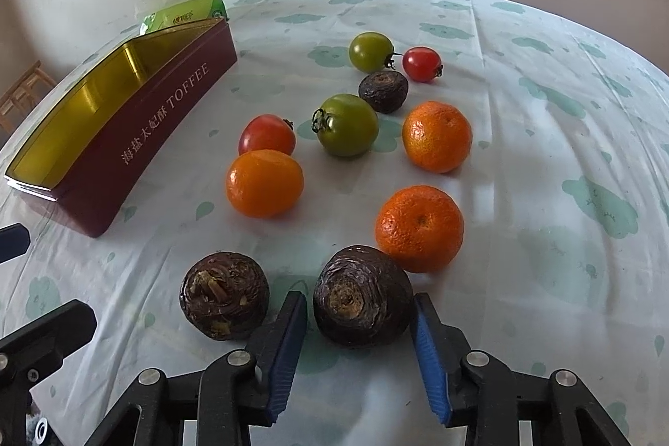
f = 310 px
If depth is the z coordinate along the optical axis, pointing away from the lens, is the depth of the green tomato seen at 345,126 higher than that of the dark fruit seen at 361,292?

Yes

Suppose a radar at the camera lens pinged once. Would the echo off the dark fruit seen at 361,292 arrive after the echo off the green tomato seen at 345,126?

No

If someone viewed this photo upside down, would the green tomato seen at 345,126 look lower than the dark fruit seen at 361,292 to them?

Yes

